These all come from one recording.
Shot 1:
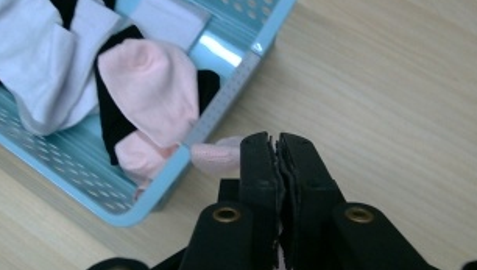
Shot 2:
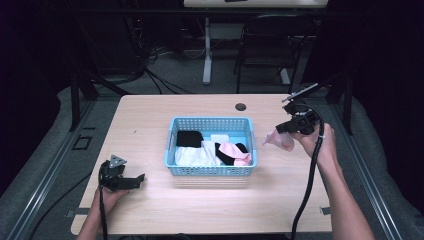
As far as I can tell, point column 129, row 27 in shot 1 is 31.6 cm from the camera.
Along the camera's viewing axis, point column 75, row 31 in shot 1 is 29.7 cm out.
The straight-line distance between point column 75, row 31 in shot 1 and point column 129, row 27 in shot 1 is 4.7 cm.
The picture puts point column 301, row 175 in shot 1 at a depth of 8.2 cm.
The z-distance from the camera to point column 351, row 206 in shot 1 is 7.3 cm.
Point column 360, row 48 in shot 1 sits 31.9 cm from the camera.
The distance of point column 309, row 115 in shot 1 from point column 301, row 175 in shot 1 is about 23.0 cm.
